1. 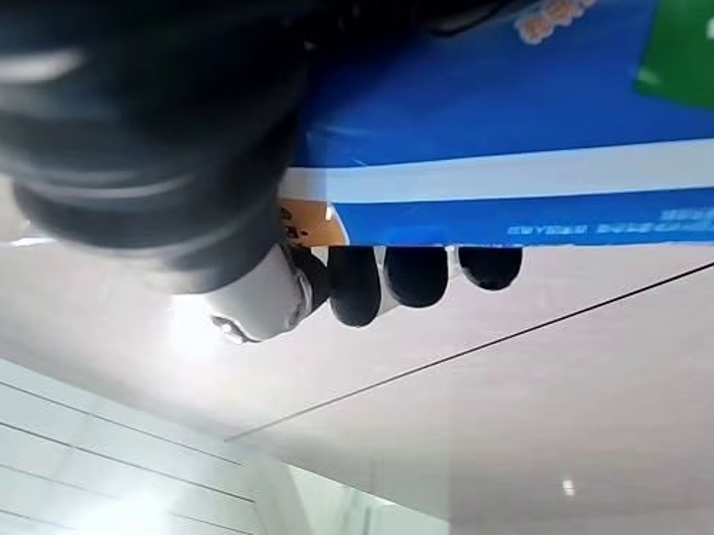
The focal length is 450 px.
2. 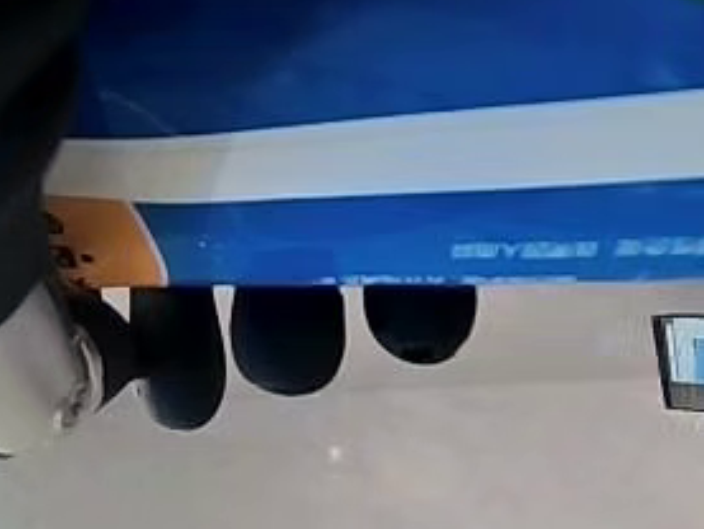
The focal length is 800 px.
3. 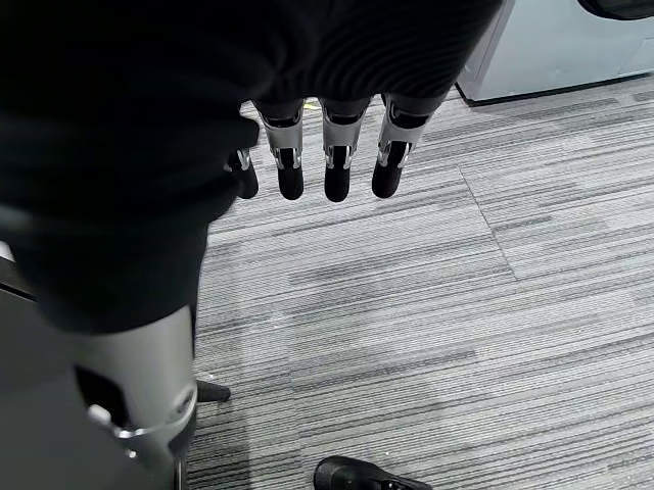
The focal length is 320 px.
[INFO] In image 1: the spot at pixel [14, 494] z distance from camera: 1046 millimeters
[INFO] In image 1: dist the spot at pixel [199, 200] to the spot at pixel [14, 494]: 1328 millimeters
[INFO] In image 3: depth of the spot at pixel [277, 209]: 733 millimeters
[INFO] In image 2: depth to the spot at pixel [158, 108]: 86 millimeters
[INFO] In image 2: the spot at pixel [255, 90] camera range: 84 millimeters
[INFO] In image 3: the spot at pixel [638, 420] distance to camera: 479 millimeters
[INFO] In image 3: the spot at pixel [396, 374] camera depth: 550 millimeters
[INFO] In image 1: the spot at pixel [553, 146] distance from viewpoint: 78 millimeters
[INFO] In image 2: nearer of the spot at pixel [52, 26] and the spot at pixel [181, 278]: the spot at pixel [52, 26]
